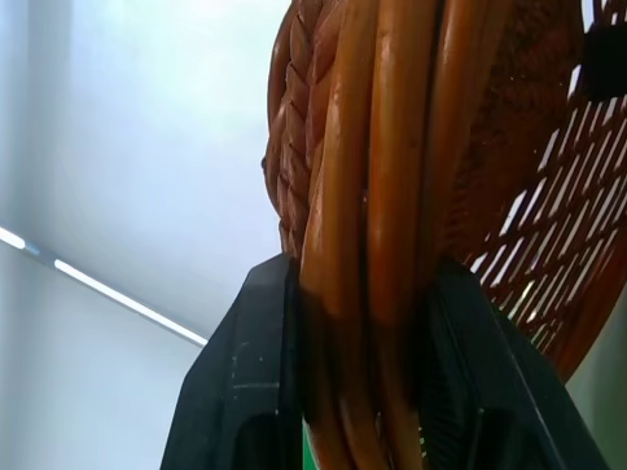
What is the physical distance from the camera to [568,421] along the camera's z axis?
2.49 inches

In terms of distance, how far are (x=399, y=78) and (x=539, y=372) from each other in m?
0.043

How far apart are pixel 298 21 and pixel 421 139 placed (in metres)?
0.060

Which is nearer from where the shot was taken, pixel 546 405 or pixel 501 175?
pixel 546 405

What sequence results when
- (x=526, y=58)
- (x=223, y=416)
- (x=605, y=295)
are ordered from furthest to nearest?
(x=605, y=295) > (x=526, y=58) > (x=223, y=416)

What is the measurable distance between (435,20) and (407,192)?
0.024 meters

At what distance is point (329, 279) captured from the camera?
7.5cm

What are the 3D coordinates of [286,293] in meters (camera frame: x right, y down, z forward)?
(-0.004, 0.009, 0.077)

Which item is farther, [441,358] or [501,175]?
[501,175]

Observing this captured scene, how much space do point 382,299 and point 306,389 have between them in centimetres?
2.0

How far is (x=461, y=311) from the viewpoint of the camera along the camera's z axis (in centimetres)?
7.3

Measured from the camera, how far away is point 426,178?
0.072m

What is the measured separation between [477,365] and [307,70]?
72 mm

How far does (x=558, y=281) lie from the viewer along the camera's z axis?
0.191 m

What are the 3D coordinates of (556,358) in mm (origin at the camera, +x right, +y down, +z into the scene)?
(94, 48, 200)

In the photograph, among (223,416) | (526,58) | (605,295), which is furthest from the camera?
(605,295)

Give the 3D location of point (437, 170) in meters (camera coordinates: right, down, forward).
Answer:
(0.017, -0.009, 0.071)

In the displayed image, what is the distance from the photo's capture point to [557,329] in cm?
19.8

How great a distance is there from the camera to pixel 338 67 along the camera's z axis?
0.071 meters

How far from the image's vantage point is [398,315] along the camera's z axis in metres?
0.076

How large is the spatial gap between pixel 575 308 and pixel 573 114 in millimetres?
79

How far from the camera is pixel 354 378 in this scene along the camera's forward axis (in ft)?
0.264

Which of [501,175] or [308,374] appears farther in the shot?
[501,175]
